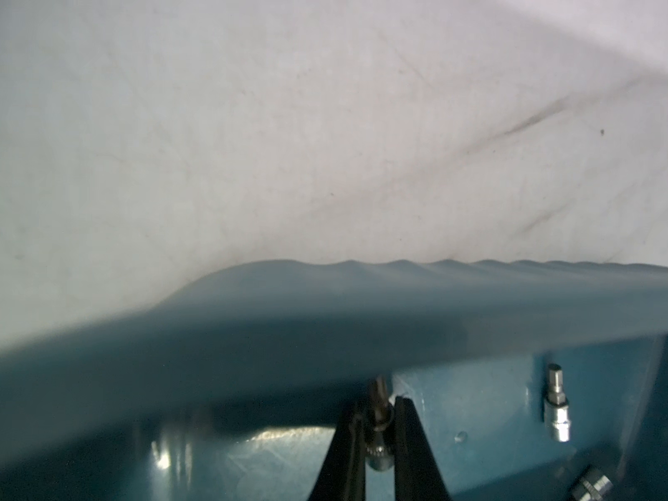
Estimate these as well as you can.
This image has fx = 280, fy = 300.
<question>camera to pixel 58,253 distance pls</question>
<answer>0.070 meters</answer>
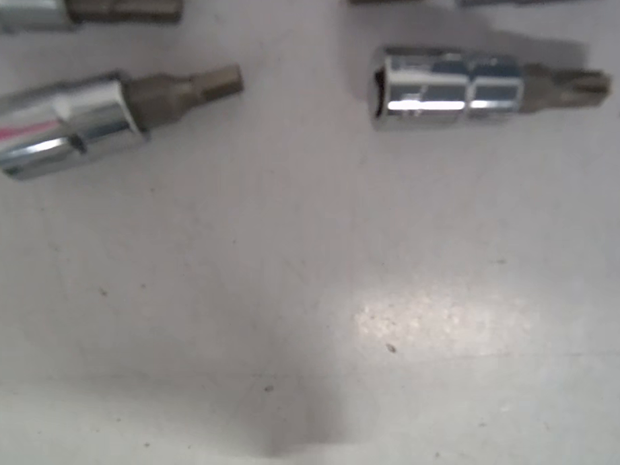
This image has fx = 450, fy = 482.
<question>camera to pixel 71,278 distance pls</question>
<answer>0.082 meters</answer>
